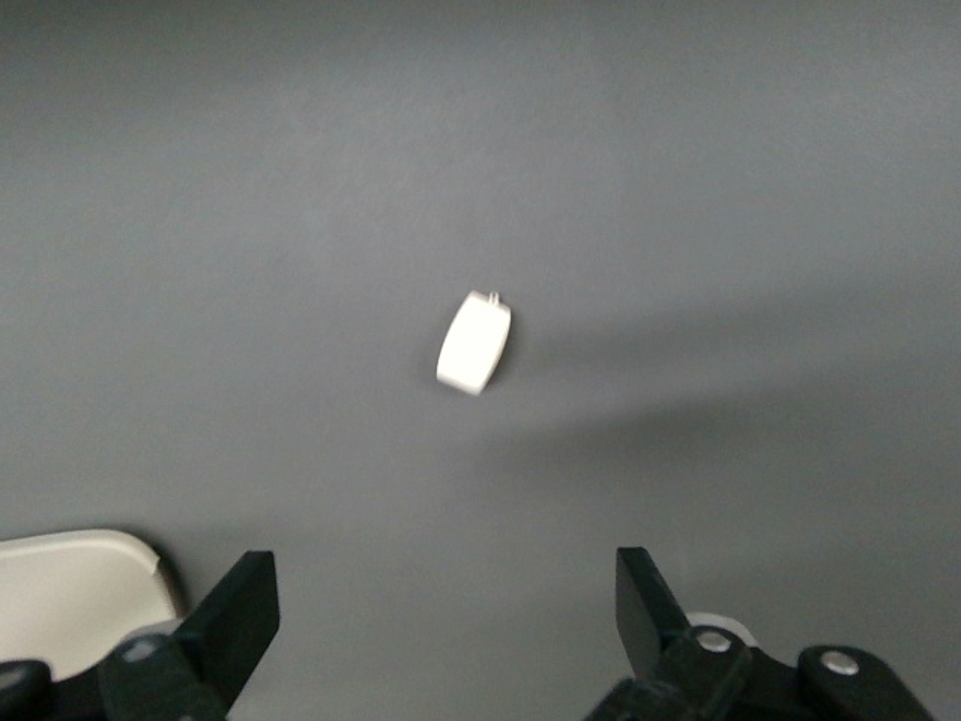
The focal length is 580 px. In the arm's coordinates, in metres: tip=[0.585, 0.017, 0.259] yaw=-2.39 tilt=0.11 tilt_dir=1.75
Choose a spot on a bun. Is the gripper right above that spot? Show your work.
Bun: pixel (478, 343)
Spot straight below the gripper: (492, 385)
Error right in the image ≈ -0.009 m
Error up in the image ≈ 0.034 m
Image right, in the arm's axes = (cos(yaw), sin(yaw)) = (cos(-2.39), sin(-2.39)) = (-0.731, -0.683)
Image up, in the arm's axes = (-sin(yaw), cos(yaw)) = (0.683, -0.731)
Move = error right × image right + error up × image up = -0.009 × (-0.731, -0.683) + 0.034 × (0.683, -0.731) = (0.030, -0.019) m
Target = tip + move = (0.585, 0.017) + (0.030, -0.019) = (0.615, -0.002) m
Length of the move = √(0.030² + (-0.019)²) = 0.036 m
Lined up (within 0.02 m)? 0.036 ≥ 0.02, so no
